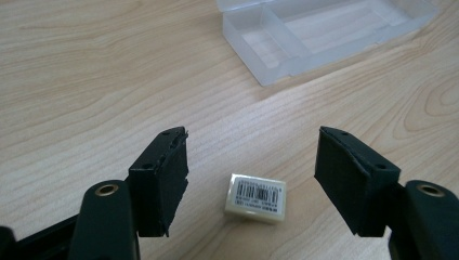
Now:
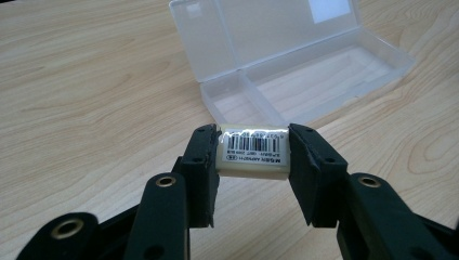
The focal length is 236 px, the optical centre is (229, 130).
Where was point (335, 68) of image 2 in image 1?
[355, 15]
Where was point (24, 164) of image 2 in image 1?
[31, 82]
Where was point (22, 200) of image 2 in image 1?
[34, 117]
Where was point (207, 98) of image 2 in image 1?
[231, 28]
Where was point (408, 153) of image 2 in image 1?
[425, 97]
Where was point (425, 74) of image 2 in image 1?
[443, 27]
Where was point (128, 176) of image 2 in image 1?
[148, 100]
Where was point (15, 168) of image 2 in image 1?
[22, 85]
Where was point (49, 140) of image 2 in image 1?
[57, 60]
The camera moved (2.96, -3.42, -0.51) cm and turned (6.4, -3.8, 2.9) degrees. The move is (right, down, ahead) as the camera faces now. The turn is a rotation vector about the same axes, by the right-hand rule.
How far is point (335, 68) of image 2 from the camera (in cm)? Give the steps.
Match in image 1: (355, 15)
Lens distortion: small
Corrected for the turn = (355, 15) rotated by (-6.4, 3.8, -2.9) degrees = (364, 36)
Shift in y = 36 - 68 = -32 px
Pixels from centre = 36 - 130 = -94 px
Depth = (focal length * move down - pixels from centre * move ahead) / shift = (236 * (-3.42) - (-94) * (-0.51)) / (-32) = (-807.12 - 47.94) / (-32) = -855.06 / (-32) = 26.7 cm
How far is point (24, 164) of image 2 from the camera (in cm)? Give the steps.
Match in image 1: (31, 82)
Lens distortion: small
Corrected for the turn = (31, 82) rotated by (-6.4, 3.8, -2.9) degrees = (57, 120)
Shift in y = 120 - 164 = -44 px
Pixels from centre = 120 - 130 = -10 px
Depth = (focal length * move down - pixels from centre * move ahead) / shift = (236 * (-3.42) - (-10) * (-0.51)) / (-44) = (-807.12 - 5.1) / (-44) = -812.22 / (-44) = 18.5 cm
